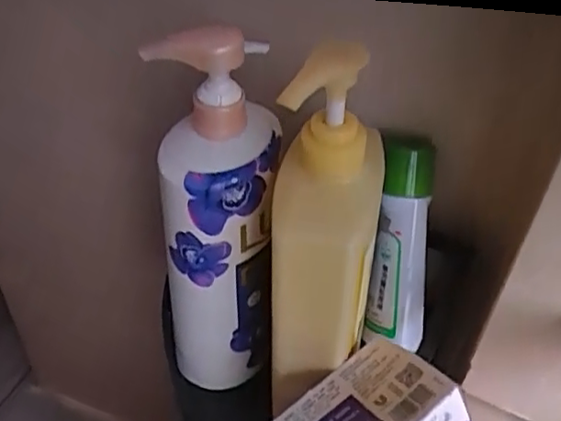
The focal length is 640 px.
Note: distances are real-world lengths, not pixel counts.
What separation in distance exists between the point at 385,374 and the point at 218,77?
7.89 inches

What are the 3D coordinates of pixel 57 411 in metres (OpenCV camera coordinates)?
(-0.397, 0.357, 1.119)

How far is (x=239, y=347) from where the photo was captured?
18.78 inches

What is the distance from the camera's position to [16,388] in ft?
3.724

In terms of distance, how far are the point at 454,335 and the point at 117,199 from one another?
0.364 metres

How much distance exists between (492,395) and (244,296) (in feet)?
0.663

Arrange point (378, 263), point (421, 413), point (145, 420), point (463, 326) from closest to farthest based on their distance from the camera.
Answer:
point (421, 413) < point (463, 326) < point (378, 263) < point (145, 420)

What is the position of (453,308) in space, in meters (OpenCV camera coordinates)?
(0.122, 0.069, 0.460)

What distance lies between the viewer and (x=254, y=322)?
463mm

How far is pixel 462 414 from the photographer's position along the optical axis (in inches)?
14.23

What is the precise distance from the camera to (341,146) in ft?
1.154

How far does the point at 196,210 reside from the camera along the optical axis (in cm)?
38.4

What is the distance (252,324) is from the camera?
464 mm

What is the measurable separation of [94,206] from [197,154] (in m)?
0.333

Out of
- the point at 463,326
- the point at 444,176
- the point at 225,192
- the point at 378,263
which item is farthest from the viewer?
the point at 444,176

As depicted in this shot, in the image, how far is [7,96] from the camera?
0.620m

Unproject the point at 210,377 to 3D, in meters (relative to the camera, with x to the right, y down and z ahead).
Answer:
(-0.055, 0.132, 0.505)

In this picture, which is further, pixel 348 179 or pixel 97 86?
pixel 97 86

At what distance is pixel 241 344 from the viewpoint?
47.7 centimetres

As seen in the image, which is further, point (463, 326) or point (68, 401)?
point (68, 401)

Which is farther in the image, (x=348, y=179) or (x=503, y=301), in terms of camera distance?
(x=503, y=301)

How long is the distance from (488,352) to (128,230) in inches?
15.39

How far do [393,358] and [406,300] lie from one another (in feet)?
0.405
